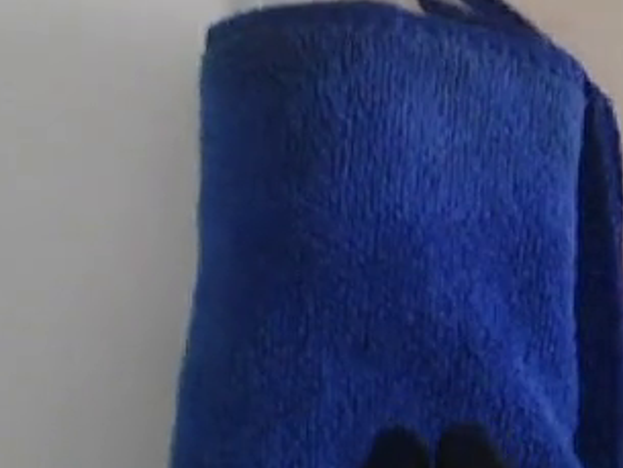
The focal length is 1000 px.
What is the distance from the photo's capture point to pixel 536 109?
0.163 metres

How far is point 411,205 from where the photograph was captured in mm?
152

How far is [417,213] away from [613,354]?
48 mm

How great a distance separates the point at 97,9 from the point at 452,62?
3.18 inches

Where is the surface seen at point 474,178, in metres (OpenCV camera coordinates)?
(0.025, -0.009, 0.156)

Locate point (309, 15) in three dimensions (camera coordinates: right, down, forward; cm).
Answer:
(0.0, -3.4, 15.7)

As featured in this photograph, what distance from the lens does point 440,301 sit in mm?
150

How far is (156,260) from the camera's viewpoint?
0.193 metres

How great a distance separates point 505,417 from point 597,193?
50 millimetres

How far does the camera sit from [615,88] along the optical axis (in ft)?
0.642

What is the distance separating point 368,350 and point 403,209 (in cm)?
2.2

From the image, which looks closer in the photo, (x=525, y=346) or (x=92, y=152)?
(x=525, y=346)

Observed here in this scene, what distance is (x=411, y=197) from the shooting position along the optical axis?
0.498 ft

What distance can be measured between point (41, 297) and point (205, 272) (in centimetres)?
4.7

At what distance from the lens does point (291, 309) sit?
0.149 meters

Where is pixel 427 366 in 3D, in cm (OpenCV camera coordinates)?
(1.7, 2.0, 14.8)

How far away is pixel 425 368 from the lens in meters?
0.148

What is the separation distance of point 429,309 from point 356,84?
36mm

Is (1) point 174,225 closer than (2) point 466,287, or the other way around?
(2) point 466,287

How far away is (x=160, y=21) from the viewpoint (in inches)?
8.01
